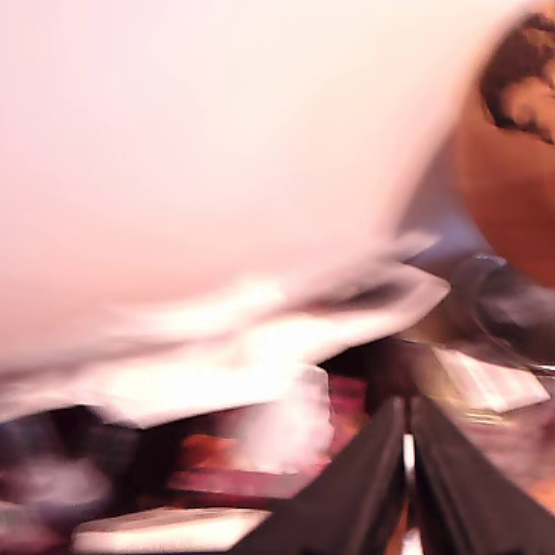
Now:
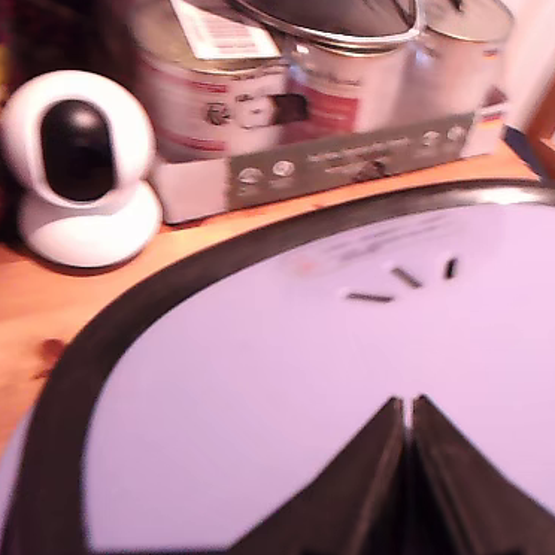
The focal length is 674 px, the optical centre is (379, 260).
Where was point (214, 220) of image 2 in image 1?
hidden
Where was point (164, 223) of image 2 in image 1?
hidden
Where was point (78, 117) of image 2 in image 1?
hidden
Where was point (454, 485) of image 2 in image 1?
on the gripper
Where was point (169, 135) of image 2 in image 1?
hidden
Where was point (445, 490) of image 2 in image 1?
on the gripper
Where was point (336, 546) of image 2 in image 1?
on the gripper
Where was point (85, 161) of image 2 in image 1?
hidden
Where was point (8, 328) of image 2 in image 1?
out of view
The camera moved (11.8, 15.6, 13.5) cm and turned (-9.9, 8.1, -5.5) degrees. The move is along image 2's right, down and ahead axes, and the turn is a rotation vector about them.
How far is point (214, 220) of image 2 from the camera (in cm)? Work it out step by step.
Match in image 1: hidden, so can't triangulate
Depth: about 48.4 cm
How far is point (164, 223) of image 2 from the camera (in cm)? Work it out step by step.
Match in image 1: hidden, so can't triangulate
Depth: about 46.8 cm
